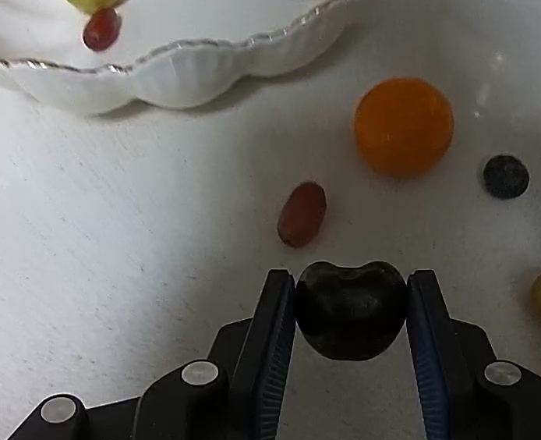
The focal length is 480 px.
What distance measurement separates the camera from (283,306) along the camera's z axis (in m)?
0.107

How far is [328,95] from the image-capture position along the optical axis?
24.4cm

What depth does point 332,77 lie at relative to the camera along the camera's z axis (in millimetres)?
251

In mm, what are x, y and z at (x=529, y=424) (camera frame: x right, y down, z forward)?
(38, 33, 62)

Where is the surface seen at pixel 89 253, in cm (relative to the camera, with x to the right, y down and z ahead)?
(-8.1, 1.6, 20.2)

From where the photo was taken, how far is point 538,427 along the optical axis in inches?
2.39

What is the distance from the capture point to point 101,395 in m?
0.171

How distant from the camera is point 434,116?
19.5 cm

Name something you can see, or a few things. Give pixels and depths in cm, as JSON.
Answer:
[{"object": "dark plum", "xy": [352, 319], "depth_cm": 10.8}, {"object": "red grape", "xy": [100, 28], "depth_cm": 25.1}, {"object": "reddish grape", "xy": [302, 214], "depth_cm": 19.5}]

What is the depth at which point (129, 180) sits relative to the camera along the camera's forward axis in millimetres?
222

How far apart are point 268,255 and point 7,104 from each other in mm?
188

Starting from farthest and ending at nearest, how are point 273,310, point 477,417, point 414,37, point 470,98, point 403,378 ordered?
point 414,37 → point 470,98 → point 403,378 → point 273,310 → point 477,417

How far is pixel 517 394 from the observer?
6.9cm

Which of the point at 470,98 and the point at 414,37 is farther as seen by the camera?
the point at 414,37

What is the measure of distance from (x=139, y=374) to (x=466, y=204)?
15.8 centimetres

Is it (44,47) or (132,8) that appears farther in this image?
(132,8)

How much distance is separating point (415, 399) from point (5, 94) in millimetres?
277

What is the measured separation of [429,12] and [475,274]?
0.187 m
